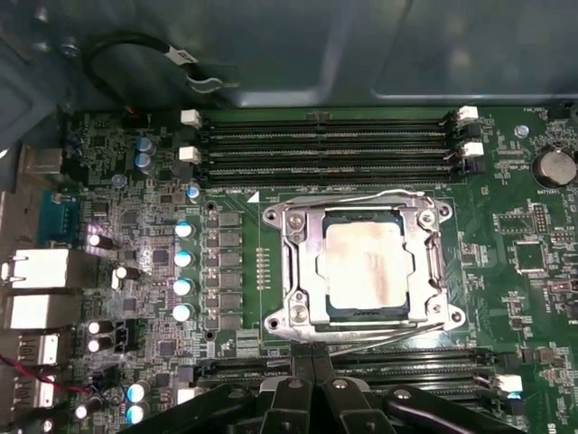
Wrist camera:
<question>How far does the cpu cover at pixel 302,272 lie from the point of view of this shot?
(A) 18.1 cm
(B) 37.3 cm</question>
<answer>A</answer>
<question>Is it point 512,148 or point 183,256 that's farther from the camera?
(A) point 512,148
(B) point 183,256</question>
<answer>A</answer>
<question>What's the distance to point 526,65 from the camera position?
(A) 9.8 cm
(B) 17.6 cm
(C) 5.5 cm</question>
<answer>B</answer>
